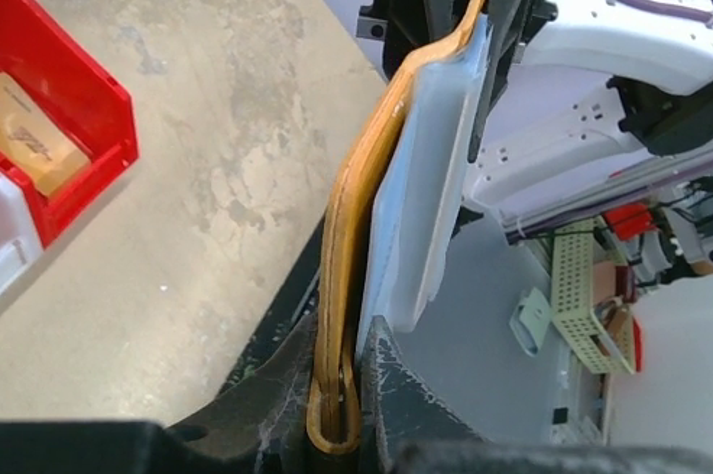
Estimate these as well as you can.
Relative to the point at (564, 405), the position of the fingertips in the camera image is higher.
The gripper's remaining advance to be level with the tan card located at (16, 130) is 274 millimeters.
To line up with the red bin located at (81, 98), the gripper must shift left.
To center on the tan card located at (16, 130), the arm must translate left.
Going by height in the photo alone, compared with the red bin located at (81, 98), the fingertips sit lower.
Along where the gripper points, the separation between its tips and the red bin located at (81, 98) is 299 millimeters.
